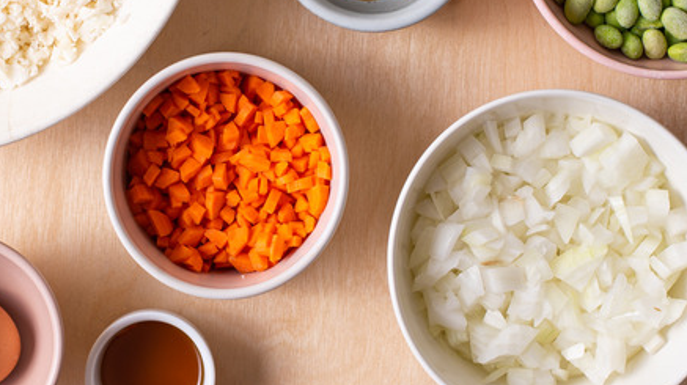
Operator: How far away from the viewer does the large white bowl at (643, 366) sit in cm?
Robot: 44.2 centimetres.
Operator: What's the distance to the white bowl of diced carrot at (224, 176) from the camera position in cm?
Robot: 45.2 centimetres.
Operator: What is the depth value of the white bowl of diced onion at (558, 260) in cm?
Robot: 44.8 centimetres.
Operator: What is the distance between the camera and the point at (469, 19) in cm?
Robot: 46.3 centimetres.
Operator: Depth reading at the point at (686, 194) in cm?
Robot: 44.0 centimetres.
